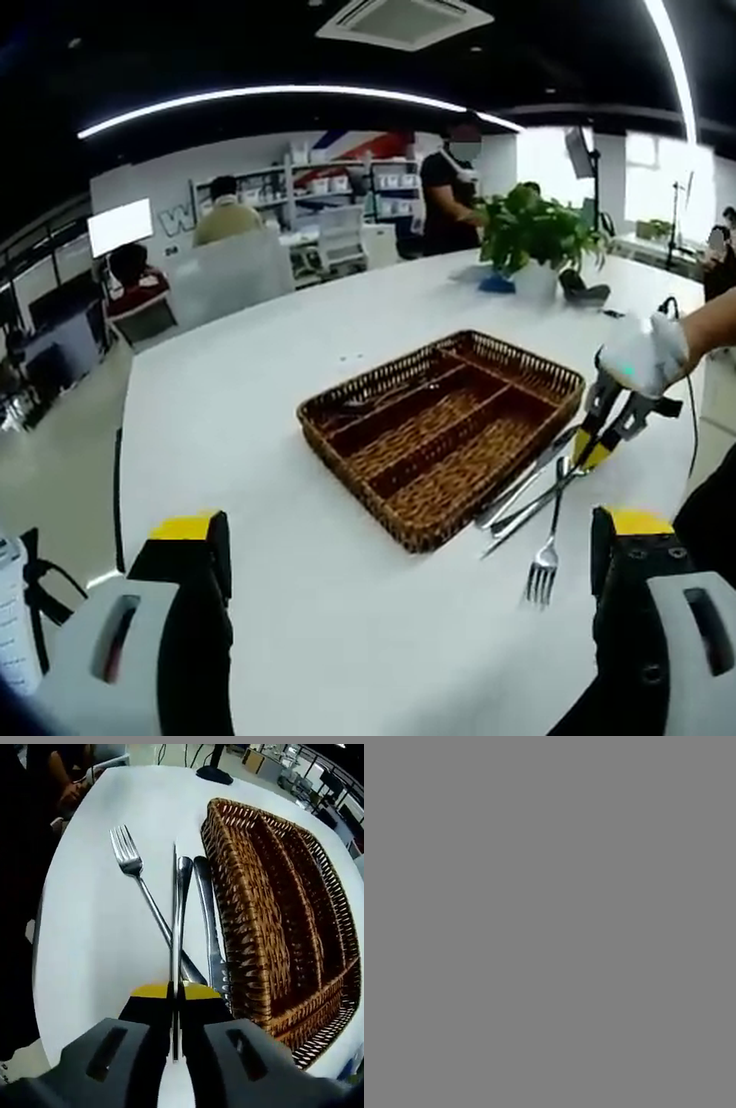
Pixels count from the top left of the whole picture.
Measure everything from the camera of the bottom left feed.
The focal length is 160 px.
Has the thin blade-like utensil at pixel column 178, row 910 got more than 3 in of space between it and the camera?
Yes
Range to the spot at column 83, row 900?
144 mm
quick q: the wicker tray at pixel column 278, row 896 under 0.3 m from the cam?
Yes
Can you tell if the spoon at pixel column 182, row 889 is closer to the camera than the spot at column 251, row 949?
No
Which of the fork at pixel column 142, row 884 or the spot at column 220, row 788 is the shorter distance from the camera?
The fork at pixel column 142, row 884
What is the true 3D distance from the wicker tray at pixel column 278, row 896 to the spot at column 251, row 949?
107 mm
